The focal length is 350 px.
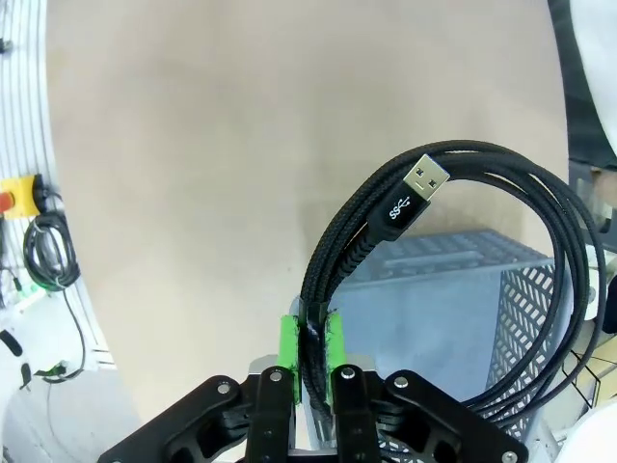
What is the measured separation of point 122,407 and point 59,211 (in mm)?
1476

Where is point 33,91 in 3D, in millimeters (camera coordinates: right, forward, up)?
(-506, 451, 270)

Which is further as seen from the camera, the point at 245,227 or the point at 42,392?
the point at 42,392

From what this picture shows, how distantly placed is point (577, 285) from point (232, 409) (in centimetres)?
16.4

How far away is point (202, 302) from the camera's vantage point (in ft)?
1.240

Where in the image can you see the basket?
(434, 280)

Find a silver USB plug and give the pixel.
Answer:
[424, 178]

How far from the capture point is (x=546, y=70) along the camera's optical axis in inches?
10.89

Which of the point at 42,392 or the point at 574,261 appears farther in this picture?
the point at 42,392

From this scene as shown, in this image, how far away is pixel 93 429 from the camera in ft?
5.232

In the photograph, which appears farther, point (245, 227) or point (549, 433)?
point (549, 433)

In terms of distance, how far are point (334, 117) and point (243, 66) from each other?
0.102m

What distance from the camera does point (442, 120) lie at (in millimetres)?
305

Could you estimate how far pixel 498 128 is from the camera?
301 mm

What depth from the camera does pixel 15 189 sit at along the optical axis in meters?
0.461

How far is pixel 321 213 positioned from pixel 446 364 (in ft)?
0.769

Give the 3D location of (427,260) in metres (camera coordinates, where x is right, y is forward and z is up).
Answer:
(0.090, 0.254, -0.017)

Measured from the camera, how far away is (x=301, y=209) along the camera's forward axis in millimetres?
340

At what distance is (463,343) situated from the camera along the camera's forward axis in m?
0.367
